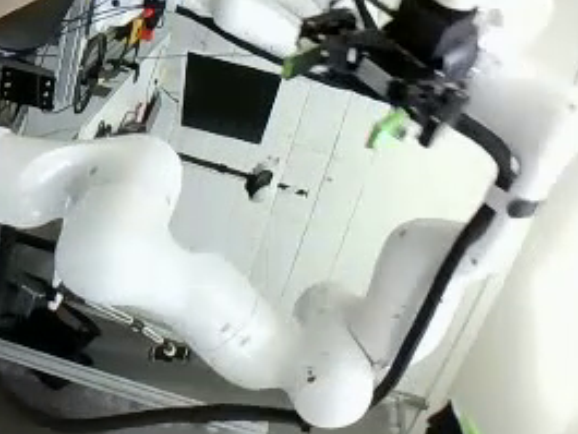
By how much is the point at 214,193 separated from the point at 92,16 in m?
2.06

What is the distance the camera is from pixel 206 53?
114.41 inches

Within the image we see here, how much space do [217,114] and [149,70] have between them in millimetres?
491

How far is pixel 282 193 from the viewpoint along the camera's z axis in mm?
3861

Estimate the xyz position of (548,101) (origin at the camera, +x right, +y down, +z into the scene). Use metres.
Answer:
(0.252, -0.110, 0.731)

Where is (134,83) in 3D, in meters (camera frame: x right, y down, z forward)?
(-0.467, -0.410, 2.367)

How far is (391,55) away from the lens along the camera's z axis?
0.67 meters

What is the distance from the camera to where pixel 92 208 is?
32.68 inches

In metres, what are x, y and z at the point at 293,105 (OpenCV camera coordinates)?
(0.027, -0.516, 3.660)

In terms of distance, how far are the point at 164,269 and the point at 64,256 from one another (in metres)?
0.11

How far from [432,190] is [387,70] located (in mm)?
3197

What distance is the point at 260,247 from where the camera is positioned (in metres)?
4.01

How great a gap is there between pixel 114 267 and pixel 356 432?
132.53 inches

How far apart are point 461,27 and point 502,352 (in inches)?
130.48

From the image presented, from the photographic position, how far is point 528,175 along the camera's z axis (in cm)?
75.1

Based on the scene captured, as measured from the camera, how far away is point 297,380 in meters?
0.92

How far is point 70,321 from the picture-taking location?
3622mm

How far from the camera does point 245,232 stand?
3.98 metres
